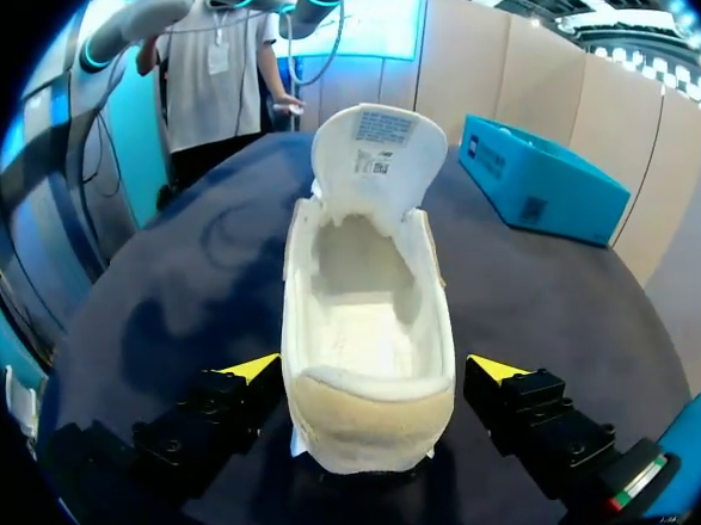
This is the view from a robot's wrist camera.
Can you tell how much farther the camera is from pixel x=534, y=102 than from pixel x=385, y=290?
42.1 in

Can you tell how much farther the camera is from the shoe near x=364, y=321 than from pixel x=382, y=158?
1.4 in

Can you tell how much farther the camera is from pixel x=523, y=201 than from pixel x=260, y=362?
9.0 in

